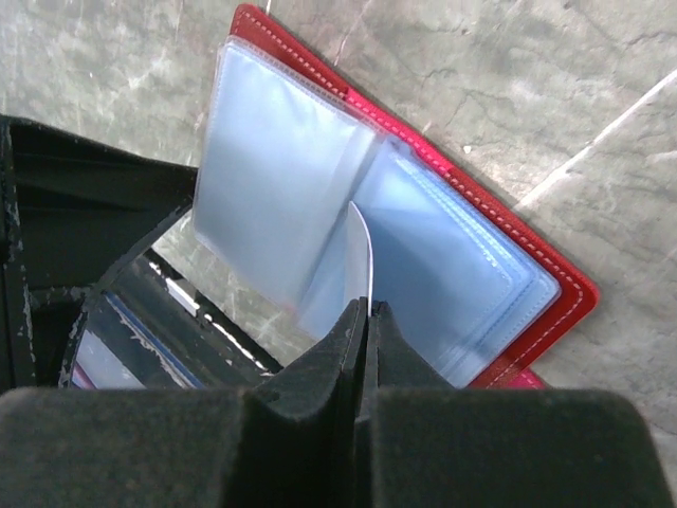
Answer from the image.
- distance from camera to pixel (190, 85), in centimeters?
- roughly 21.3 centimeters
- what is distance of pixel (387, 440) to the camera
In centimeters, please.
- roughly 3.1 centimeters
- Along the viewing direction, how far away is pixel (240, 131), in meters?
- roughly 0.185 meters
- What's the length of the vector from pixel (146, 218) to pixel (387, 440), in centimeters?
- roughly 18.4 centimeters
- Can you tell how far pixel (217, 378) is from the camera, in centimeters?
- roughly 29.2 centimeters
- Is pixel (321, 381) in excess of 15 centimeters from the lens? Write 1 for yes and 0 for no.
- 0
